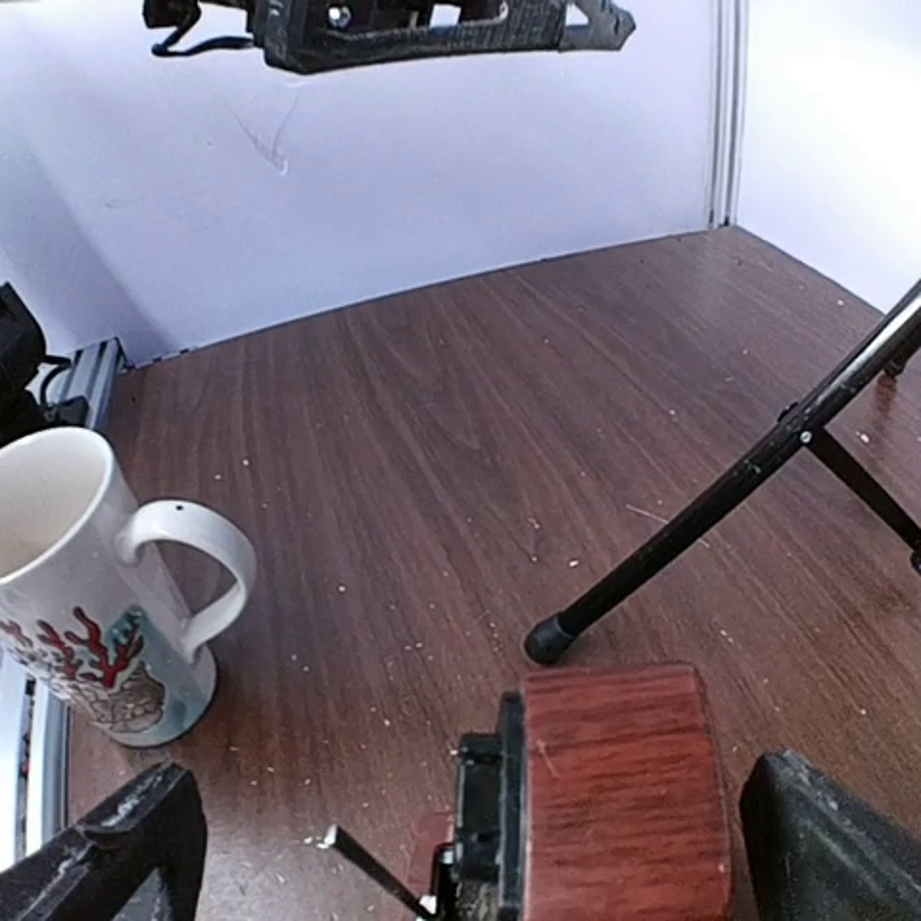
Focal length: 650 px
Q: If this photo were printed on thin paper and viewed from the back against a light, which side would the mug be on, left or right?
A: Right
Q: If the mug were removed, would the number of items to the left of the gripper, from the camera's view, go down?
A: Yes
